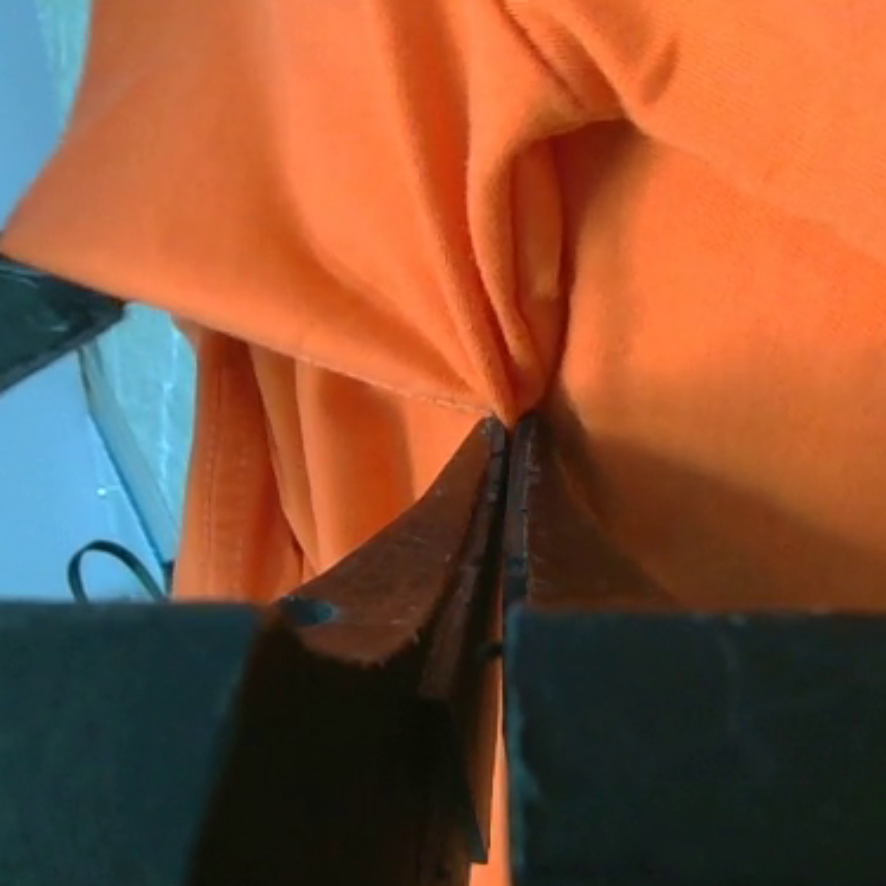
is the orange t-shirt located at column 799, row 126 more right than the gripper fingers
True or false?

true

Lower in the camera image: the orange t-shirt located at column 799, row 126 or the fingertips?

the fingertips

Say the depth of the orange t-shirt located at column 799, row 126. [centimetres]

about 9.0 centimeters

